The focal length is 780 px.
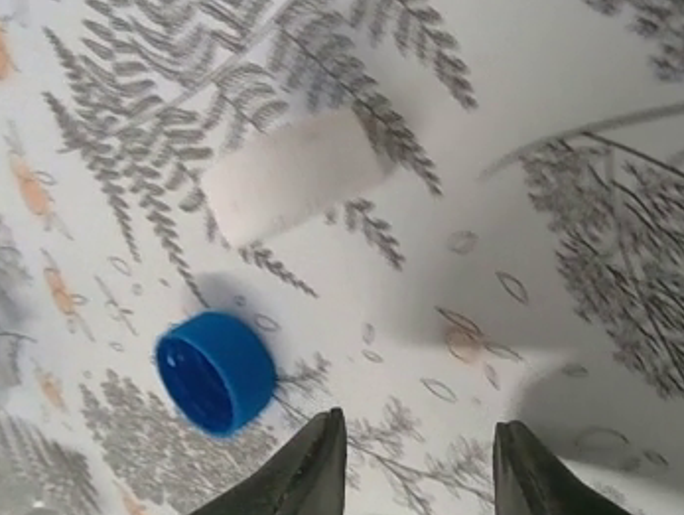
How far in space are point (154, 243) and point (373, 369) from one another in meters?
0.075

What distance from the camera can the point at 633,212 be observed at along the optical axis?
0.113m

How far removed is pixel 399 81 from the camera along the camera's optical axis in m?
0.135

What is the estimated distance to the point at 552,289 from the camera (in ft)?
0.422

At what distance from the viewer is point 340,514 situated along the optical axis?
13.8 centimetres

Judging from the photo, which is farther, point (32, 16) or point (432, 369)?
point (32, 16)

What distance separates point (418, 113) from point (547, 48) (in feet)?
0.090

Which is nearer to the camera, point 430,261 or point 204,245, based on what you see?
point 430,261

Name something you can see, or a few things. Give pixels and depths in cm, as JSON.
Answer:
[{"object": "blue cap", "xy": [215, 373], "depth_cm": 20.4}]

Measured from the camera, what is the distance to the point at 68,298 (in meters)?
0.262

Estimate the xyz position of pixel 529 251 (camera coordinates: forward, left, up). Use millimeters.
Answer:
(129, -32, 1)

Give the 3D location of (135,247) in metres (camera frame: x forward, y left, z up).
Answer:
(0.219, 0.056, 0.002)

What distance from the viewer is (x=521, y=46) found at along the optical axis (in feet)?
0.382

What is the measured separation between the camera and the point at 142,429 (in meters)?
0.265

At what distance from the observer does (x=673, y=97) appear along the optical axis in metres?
0.103

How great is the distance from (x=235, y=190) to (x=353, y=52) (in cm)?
3.4

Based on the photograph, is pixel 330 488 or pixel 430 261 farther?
pixel 430 261
